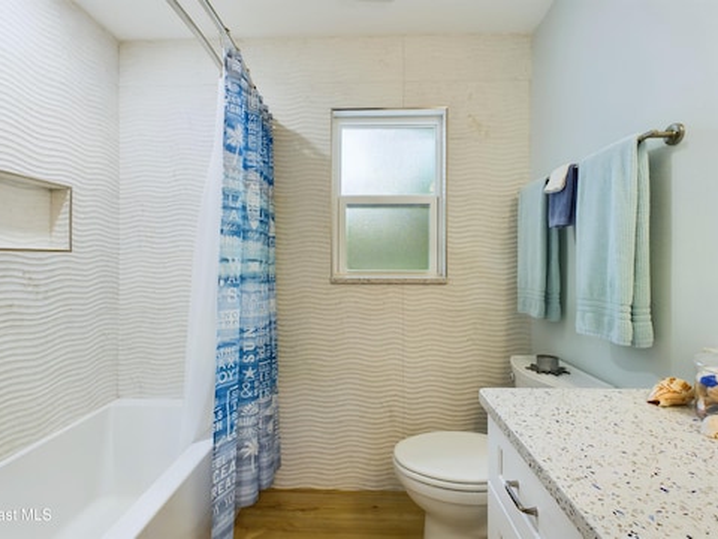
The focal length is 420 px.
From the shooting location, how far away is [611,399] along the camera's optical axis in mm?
965

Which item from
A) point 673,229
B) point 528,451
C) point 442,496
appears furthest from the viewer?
point 442,496

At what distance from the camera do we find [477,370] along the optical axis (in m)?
1.99

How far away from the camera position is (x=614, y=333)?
3.86ft

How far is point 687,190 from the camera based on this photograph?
1056 millimetres

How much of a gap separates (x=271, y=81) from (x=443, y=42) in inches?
33.2

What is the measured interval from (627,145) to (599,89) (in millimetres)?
401

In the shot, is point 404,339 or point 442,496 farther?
point 404,339

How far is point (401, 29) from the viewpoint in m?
1.94

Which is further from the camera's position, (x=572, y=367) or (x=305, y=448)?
(x=305, y=448)

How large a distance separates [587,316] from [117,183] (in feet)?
6.87

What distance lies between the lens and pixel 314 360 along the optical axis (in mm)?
2000

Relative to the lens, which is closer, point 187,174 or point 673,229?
point 673,229

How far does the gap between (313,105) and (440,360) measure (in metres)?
1.36

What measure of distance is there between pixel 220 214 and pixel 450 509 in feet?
4.20

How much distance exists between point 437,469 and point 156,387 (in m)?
1.40

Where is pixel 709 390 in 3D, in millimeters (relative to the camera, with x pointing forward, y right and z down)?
(844, 710, 244)

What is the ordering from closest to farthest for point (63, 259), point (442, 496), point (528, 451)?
point (528, 451), point (442, 496), point (63, 259)

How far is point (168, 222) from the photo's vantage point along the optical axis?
79.7 inches

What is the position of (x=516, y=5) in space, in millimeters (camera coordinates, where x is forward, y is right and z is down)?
(1785, 675, -1131)

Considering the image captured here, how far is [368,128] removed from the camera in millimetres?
2115

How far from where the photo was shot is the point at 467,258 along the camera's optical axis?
1994 mm

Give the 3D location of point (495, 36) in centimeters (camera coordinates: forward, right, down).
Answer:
(198, 65, -111)
